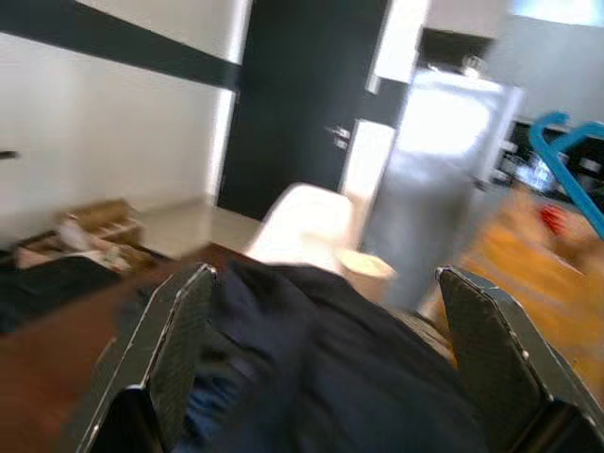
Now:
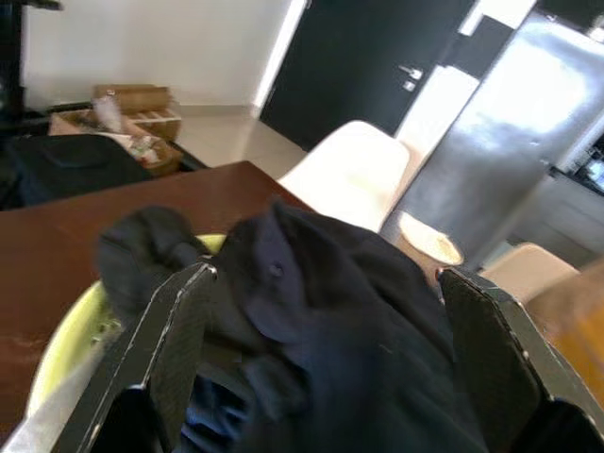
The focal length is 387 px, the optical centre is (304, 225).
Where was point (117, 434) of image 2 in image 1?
on the gripper
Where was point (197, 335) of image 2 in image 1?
on the gripper
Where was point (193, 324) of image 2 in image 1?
on the gripper
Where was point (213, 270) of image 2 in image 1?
on the gripper
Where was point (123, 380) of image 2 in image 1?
on the gripper
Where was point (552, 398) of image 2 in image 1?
on the gripper
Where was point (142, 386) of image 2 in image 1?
on the gripper
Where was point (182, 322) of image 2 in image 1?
on the gripper
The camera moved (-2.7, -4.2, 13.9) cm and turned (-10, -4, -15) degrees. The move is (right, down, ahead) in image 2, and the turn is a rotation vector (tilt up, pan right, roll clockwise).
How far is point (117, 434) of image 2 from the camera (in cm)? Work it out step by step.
Match in image 1: it moves with the camera, so can't triangulate
Depth by eye ≈ 6.4 cm
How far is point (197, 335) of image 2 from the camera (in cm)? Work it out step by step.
Match in image 1: it moves with the camera, so can't triangulate
Depth by eye ≈ 9.5 cm
